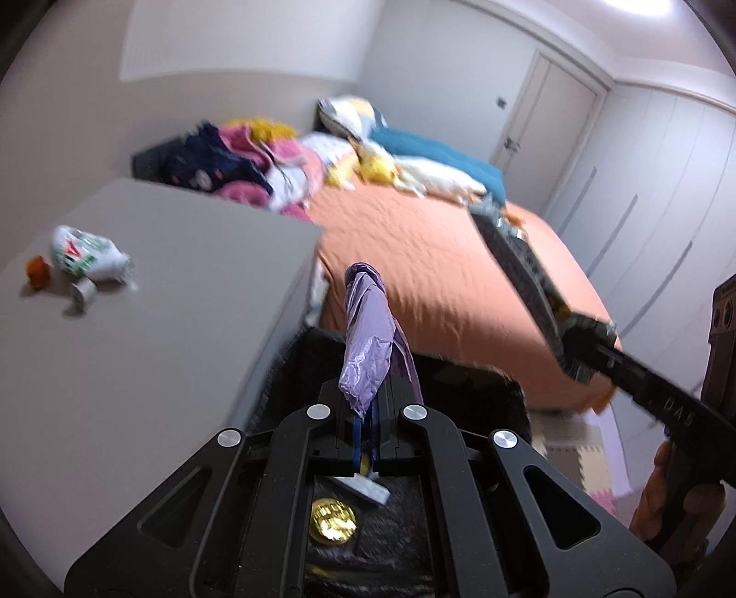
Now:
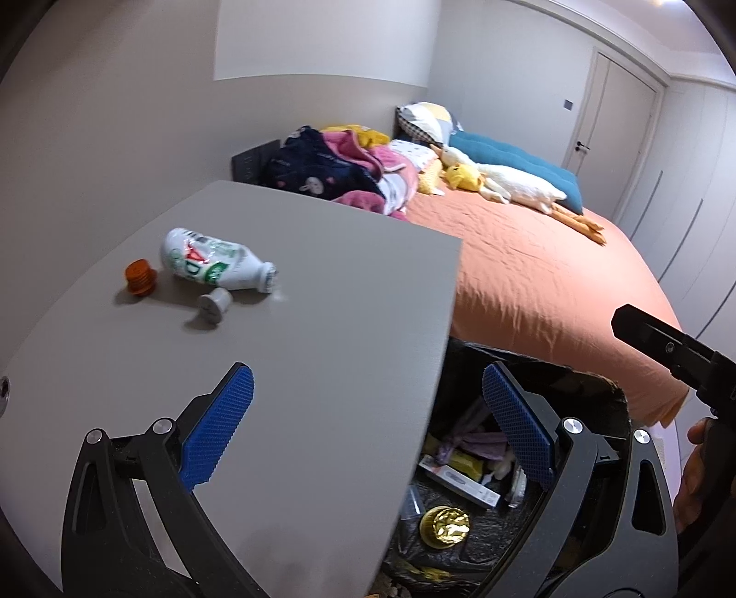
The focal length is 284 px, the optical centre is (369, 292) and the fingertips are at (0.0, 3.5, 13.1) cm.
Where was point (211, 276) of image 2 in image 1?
[83, 269]
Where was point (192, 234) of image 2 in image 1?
[73, 231]
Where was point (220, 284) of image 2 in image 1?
[87, 276]
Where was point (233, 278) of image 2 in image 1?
[97, 270]
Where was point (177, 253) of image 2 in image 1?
[61, 249]
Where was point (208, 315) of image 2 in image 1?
[77, 303]
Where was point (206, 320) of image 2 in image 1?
[77, 308]
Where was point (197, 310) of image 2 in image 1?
[72, 300]
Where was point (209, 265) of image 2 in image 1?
[83, 259]
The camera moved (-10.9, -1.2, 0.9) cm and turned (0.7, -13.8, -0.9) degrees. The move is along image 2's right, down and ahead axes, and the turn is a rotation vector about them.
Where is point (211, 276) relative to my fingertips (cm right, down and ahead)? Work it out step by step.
In image 1: (83, 269)
Lens distortion: too large to triangulate
Estimated depth ~ 25.8 cm
Right of the camera ~ -16.1 cm
Down from the camera ~ -1.6 cm
From the fingertips = (right, down, depth) - fingertips = (-16.1, -1.6, 25.8) - (0.0, 3.5, 13.1) = (-16.1, -5.1, 12.7) cm
Would closing now pinch that exact spot? no
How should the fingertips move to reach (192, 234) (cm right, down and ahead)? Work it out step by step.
In image 1: (73, 231)
Lens distortion: too large to triangulate
Estimated depth ~ 27.1 cm
Right of the camera ~ -20.0 cm
Down from the camera ~ -6.5 cm
From the fingertips = (right, down, depth) - fingertips = (-20.0, -6.5, 27.1) - (0.0, 3.5, 13.1) = (-20.0, -10.0, 14.0) cm
Would closing now pinch that exact spot? no
